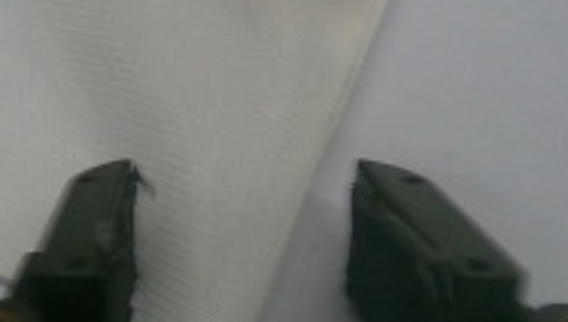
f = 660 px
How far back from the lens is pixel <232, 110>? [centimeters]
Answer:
10.0 centimeters
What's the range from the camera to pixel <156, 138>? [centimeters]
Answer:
9.6 centimeters
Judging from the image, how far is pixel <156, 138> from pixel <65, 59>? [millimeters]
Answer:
21 millimeters
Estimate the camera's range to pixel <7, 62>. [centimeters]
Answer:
10.0 centimeters
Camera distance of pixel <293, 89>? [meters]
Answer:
0.104 meters
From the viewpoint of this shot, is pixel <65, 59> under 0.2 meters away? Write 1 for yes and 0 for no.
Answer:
1
